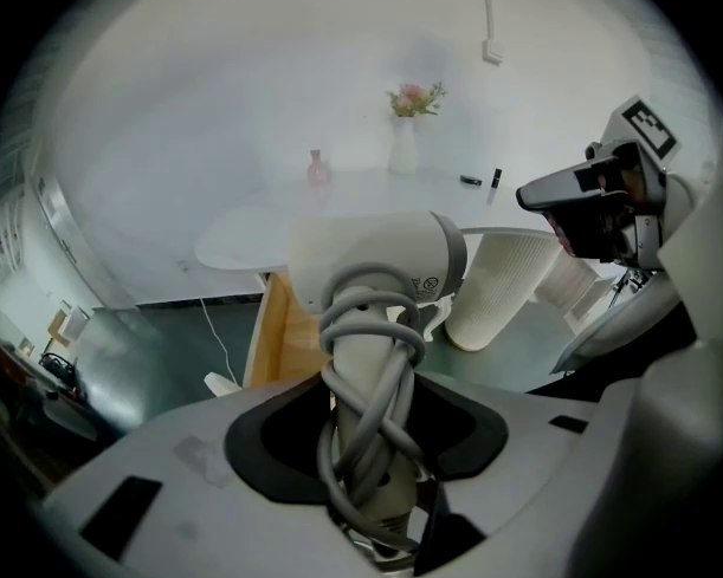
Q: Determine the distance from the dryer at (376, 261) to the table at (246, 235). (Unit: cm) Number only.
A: 30.3
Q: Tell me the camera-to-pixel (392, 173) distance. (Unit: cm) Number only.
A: 59.1
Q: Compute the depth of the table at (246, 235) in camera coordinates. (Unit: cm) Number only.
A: 28.9
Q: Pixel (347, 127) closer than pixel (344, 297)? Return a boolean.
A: false
